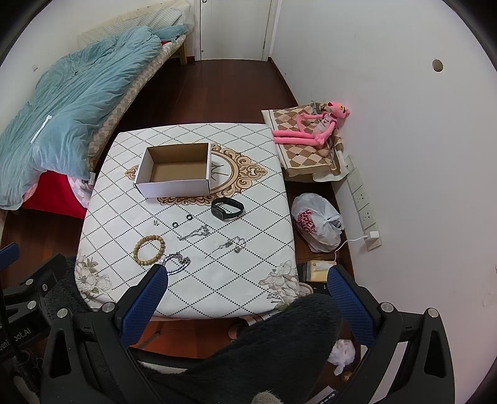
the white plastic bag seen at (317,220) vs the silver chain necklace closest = the silver chain necklace
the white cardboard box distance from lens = 49.4 centimetres
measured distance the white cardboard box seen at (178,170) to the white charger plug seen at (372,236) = 69.2 centimetres
